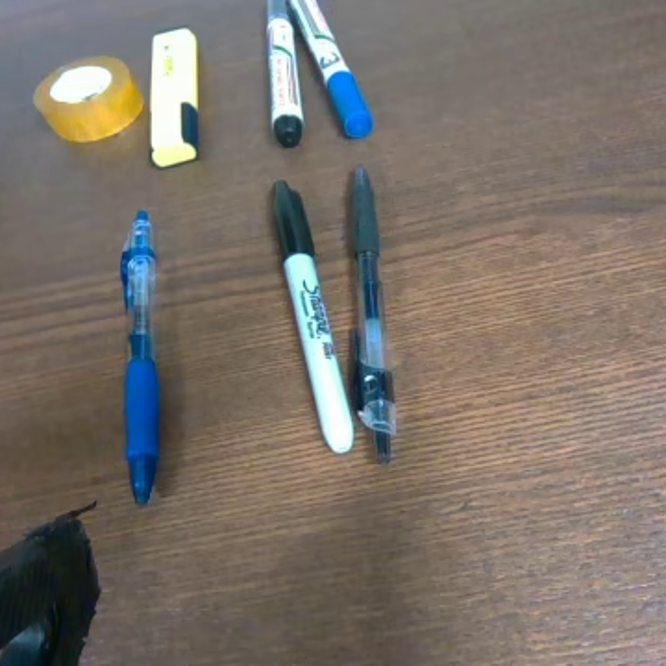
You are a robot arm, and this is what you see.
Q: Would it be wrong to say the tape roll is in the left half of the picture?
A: No.
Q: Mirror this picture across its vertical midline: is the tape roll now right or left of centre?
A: Right.
